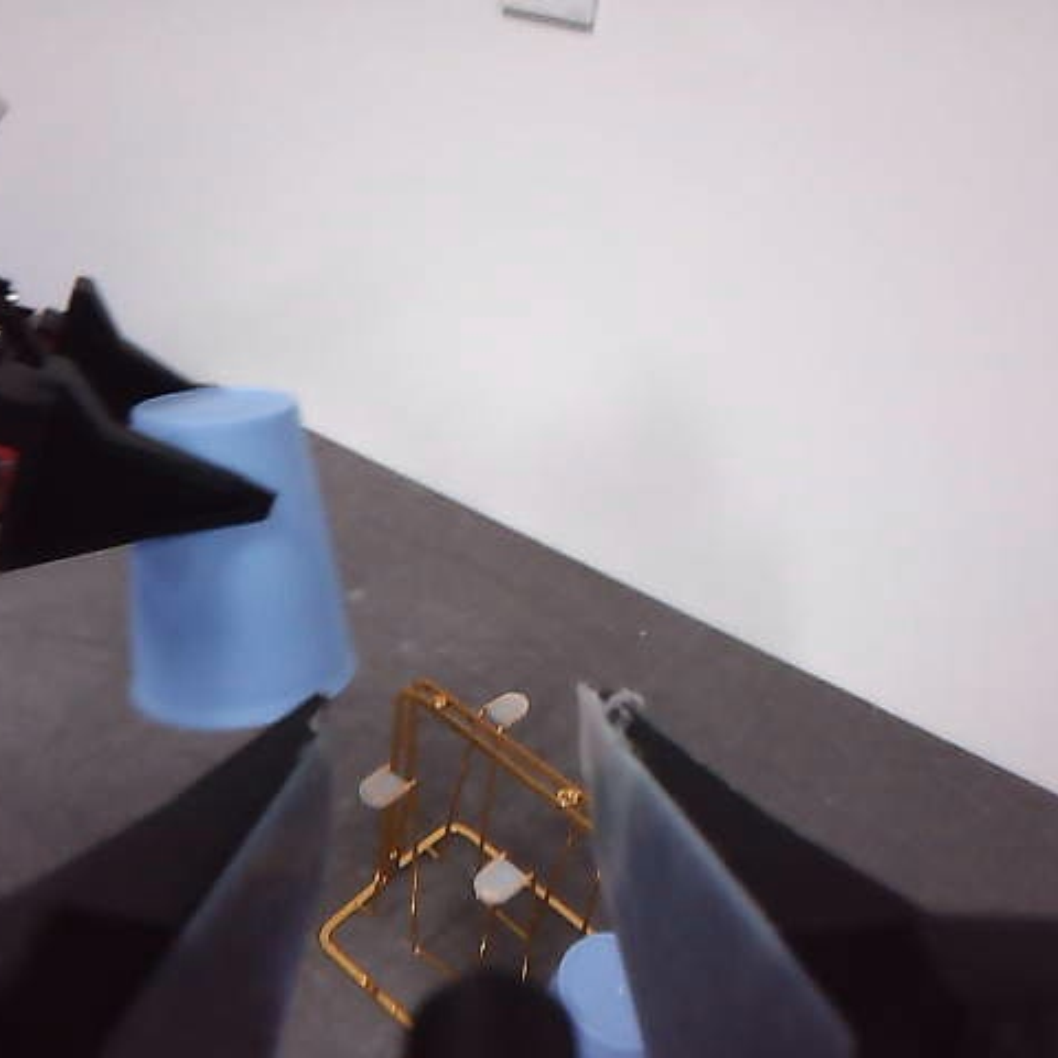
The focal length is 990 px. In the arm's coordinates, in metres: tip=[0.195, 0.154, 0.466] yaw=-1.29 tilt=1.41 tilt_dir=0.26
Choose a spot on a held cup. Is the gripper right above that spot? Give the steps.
Held cup: pixel (230, 563)
Spot straight below the gripper: below the image
Gap right in the image ~ -0.069 m
Gap up in the image ~ 0.201 m
Image right, in the arm's axes = (cos(yaw), sin(yaw)) = (cos(-1.29), sin(-1.29)) = (0.277, -0.961)
Image up, in the arm's axes = (-sin(yaw), cos(yaw)) = (0.961, 0.277)
Move = gap right * image right + gap up * image up = -0.069 * (0.277, -0.961) + 0.201 * (0.961, 0.277) = (0.174, 0.122) m
Goal = tip + move = (0.195, 0.154) + (0.174, 0.122) = (0.369, 0.276) m
Length of the move = sqrt(0.174**2 + 0.122**2) = 0.213 m
Lined up (within 0.02 m)? 0.213 >= 0.02, so no
